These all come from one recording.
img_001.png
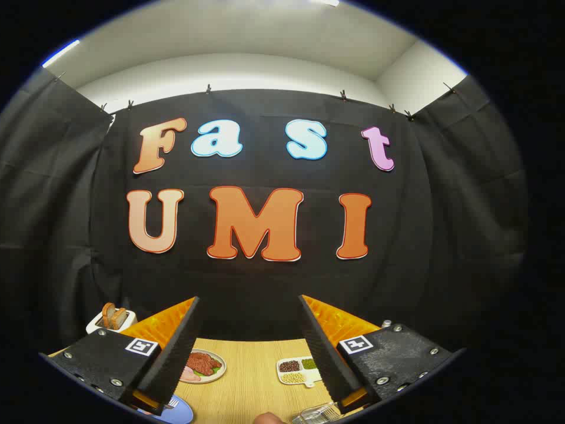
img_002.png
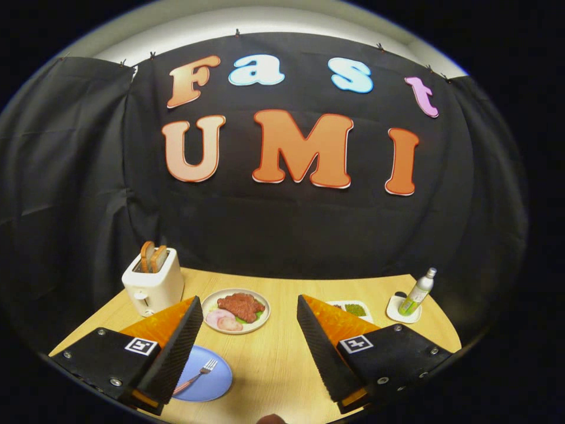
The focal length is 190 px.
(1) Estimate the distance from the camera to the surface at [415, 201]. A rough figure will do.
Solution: 66cm
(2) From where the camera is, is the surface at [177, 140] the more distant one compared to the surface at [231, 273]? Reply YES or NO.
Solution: NO
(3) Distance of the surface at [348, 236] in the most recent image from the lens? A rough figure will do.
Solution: 73cm
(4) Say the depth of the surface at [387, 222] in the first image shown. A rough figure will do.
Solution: 76cm
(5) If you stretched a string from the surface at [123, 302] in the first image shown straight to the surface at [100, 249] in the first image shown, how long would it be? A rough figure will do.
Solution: 34cm
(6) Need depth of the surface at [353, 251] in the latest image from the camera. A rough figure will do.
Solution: 75cm
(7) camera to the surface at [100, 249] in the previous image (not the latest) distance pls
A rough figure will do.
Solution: 60cm
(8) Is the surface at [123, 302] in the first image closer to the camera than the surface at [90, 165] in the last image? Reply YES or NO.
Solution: NO
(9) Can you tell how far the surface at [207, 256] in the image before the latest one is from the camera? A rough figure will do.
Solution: 68cm
